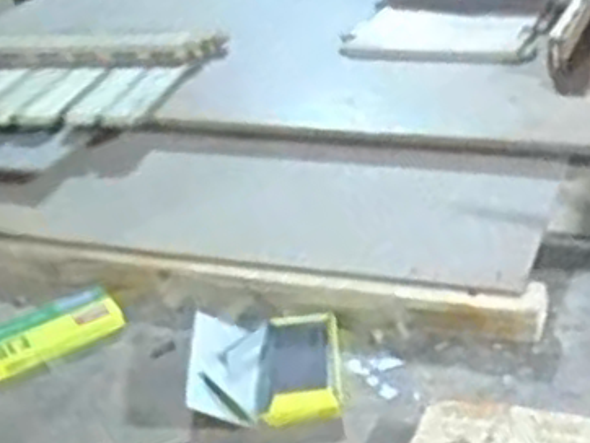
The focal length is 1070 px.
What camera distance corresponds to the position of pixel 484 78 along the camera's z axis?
1.194 m

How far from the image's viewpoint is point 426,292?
0.930m

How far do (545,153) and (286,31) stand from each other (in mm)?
533

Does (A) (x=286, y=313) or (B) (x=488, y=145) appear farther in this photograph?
(B) (x=488, y=145)

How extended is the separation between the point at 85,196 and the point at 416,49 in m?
0.454

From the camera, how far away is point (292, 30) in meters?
1.466

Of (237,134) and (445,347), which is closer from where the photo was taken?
(445,347)

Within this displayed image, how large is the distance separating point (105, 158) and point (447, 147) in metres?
0.372

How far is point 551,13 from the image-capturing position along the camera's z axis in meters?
1.329

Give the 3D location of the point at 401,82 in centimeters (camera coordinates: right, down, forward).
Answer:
(12.2, -16.0, 121.8)

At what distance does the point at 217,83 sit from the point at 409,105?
259 millimetres

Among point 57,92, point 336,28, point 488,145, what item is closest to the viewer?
point 488,145

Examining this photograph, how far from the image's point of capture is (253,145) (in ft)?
3.803

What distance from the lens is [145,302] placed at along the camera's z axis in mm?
1008

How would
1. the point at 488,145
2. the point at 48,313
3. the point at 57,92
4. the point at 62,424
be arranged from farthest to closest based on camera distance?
the point at 57,92 → the point at 488,145 → the point at 48,313 → the point at 62,424

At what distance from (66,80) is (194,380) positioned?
1.799 feet

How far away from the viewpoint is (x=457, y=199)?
1.034 m

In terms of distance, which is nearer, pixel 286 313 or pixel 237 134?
pixel 286 313

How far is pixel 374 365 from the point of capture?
2.896 feet

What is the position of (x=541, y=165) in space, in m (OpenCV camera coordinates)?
(0.246, -0.056, 1.051)

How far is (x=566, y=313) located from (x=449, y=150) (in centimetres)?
25.3

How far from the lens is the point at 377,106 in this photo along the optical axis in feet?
3.809

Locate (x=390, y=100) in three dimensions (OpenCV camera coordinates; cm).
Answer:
(10.5, -13.4, 117.4)
